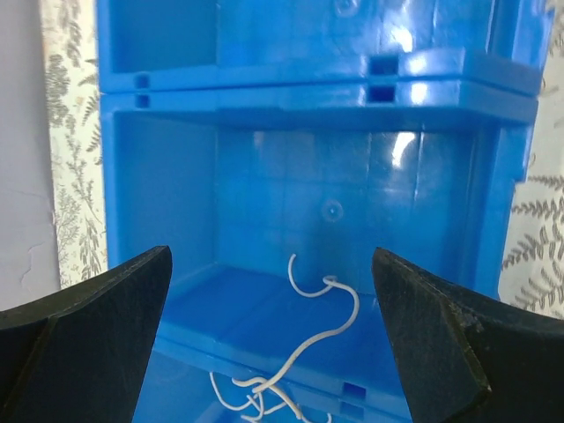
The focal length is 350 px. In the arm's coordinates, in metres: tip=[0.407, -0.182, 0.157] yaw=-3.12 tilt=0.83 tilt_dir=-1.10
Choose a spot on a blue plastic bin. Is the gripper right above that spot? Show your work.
Blue plastic bin: at (240, 178)
Where the gripper would land: (348, 215)
Error right in the picture: about -0.096 m
Error up in the picture: about 0.026 m
Picture right, in the arm's axes = (cos(yaw), sin(yaw)) = (cos(-3.12), sin(-3.12)) = (-1.000, -0.022)
Picture up, in the arm's axes = (-sin(yaw), cos(yaw)) = (0.022, -1.000)
Move = error right * picture right + error up * picture up = -0.096 * (-1.000, -0.022) + 0.026 * (0.022, -1.000) = (0.097, -0.024) m
Goal = tip + move = (0.407, -0.182) + (0.097, -0.024) = (0.504, -0.206) m
Length of the move = sqrt(0.097^2 + (-0.024)^2) = 0.100 m
Lined up (within 0.02 m)? 0.100 >= 0.02, so no
